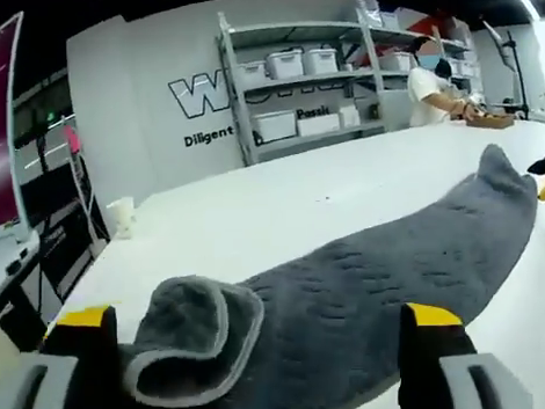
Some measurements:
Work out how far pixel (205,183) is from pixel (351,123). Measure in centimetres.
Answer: 217.0 cm
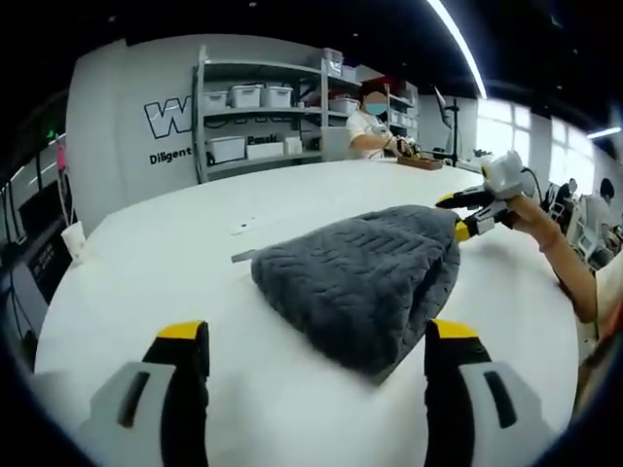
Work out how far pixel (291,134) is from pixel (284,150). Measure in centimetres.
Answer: 51.4 cm
